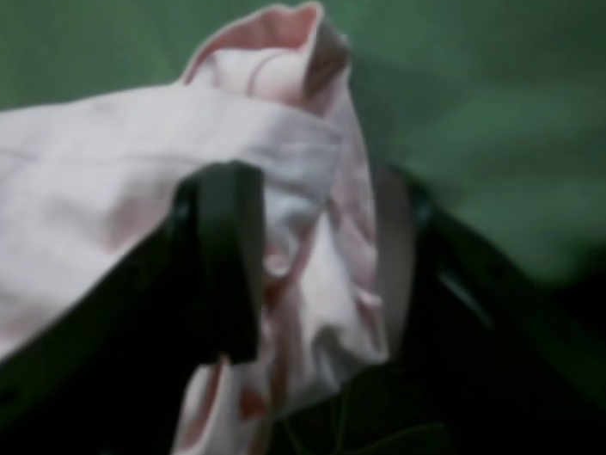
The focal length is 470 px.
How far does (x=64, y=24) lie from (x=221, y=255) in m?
0.20

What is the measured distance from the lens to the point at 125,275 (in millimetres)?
80

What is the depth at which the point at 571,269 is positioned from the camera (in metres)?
0.17

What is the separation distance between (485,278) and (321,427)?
0.367ft

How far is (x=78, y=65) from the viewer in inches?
8.60

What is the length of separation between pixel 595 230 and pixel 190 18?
193 millimetres

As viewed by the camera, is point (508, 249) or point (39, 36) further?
point (39, 36)

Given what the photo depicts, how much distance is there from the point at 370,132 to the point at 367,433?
117mm

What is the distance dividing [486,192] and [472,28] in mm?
73

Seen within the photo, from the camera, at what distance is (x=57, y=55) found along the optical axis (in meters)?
0.22

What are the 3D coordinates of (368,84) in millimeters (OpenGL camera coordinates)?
(28, 60, -200)

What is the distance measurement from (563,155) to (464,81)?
0.05 meters

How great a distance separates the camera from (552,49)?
194 millimetres

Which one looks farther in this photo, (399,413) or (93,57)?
(93,57)

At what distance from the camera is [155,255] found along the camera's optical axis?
83 mm

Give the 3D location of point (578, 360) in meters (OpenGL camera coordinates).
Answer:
(0.036, -0.017, -0.059)

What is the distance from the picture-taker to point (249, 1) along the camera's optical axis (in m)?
0.22

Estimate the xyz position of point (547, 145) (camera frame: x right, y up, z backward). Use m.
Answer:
(0.098, 0.032, -0.185)

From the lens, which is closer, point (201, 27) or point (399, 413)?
point (399, 413)

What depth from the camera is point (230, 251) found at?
8.4cm

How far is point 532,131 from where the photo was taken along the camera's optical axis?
18.7cm
